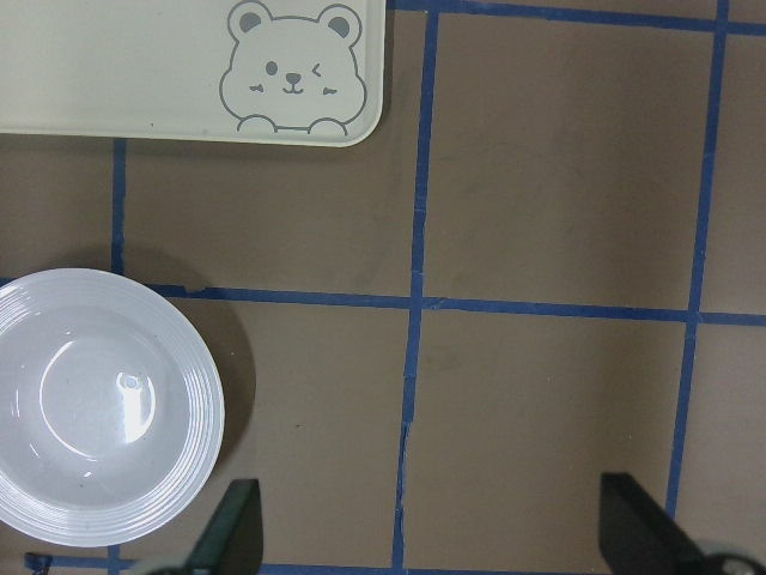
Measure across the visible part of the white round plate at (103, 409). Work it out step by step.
True span ≈ 21.8 cm
Opposite edges: (112, 274), (112, 544)
Apparent span = 544 - 274 = 270 px
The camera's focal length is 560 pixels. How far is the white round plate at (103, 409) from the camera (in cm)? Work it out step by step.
Depth = focal length × true span / apparent span = 560 × 21.8 / 270 = 45.2 cm
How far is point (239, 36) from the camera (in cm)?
43.7
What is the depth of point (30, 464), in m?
0.450
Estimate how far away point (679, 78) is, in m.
0.453
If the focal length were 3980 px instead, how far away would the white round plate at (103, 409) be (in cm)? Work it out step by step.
Depth = focal length × true span / apparent span = 3980 × 21.8 / 270 = 321.3 cm
